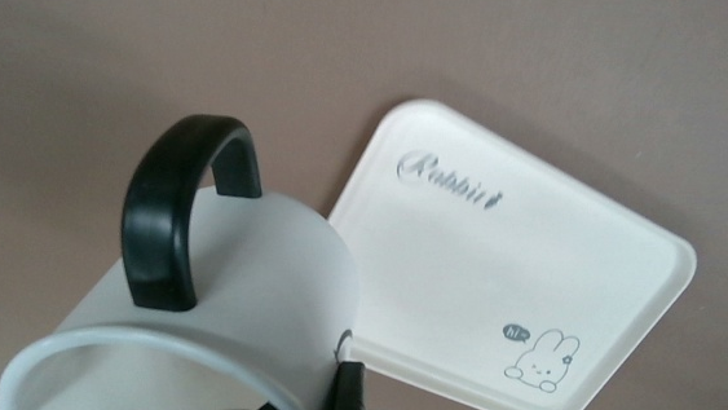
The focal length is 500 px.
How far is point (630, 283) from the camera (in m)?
0.437
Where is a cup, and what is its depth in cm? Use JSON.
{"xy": [224, 309], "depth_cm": 12.8}
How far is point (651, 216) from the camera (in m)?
0.415
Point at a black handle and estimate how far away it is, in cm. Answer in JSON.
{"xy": [198, 141], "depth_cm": 12.8}
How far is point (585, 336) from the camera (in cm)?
45.5
